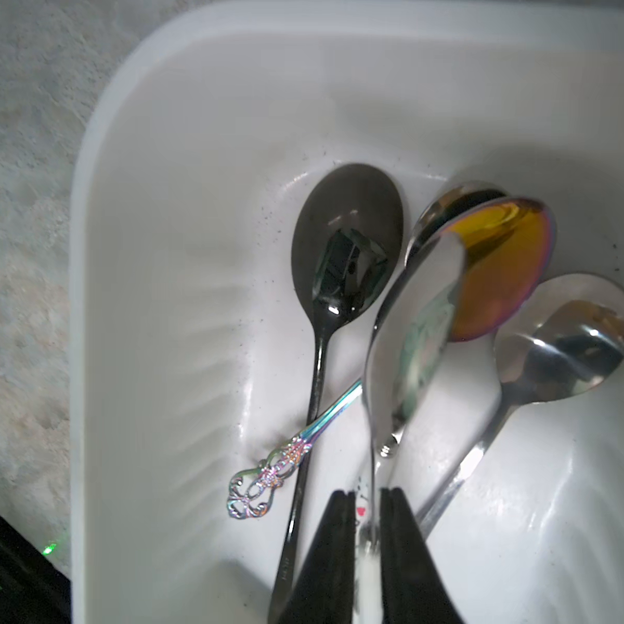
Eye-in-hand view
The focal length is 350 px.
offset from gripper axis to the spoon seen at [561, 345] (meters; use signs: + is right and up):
(+0.06, +0.03)
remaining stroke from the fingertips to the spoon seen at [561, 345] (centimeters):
3
